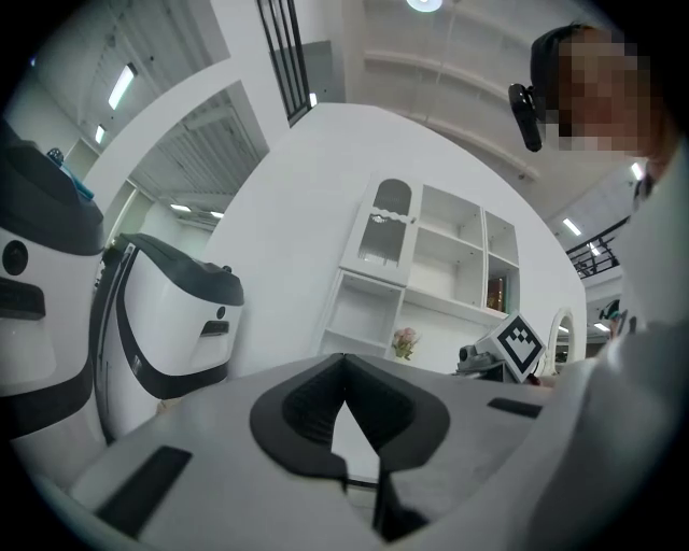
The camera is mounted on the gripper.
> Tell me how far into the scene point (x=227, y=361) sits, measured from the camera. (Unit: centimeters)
65.0
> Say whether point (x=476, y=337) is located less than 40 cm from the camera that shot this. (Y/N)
N.
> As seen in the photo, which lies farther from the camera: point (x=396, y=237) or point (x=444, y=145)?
point (x=444, y=145)
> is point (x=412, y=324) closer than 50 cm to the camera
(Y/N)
N.
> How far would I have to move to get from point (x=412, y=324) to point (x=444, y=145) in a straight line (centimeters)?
190.6
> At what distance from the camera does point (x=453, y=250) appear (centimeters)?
81.5
